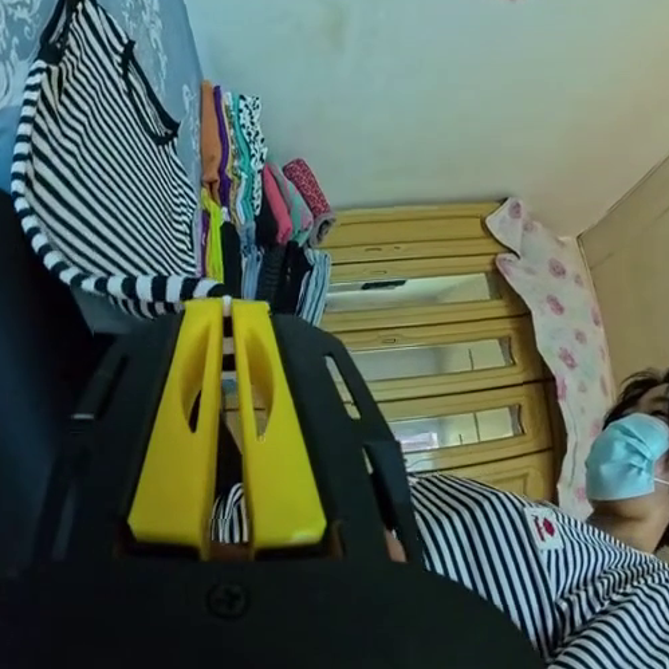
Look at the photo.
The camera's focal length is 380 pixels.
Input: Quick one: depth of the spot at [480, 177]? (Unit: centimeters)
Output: approximately 334.1 cm
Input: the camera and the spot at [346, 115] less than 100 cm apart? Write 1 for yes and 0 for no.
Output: 0
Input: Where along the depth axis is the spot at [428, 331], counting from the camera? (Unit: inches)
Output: approximately 131.8 in
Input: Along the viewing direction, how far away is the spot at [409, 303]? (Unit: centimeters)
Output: approximately 345.6 cm
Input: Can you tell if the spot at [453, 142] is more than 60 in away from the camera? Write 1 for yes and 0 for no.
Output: 1
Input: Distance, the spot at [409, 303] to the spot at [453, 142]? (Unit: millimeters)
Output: approximately 1426 mm
